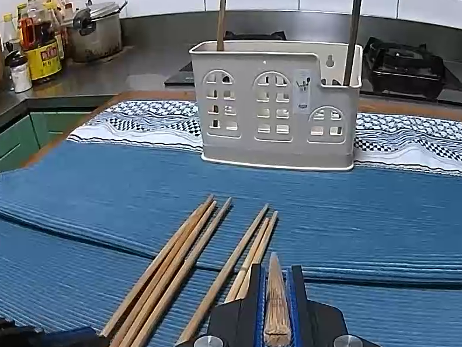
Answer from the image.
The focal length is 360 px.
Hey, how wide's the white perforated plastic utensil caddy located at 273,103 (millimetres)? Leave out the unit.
187

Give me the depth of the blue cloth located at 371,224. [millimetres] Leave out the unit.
345

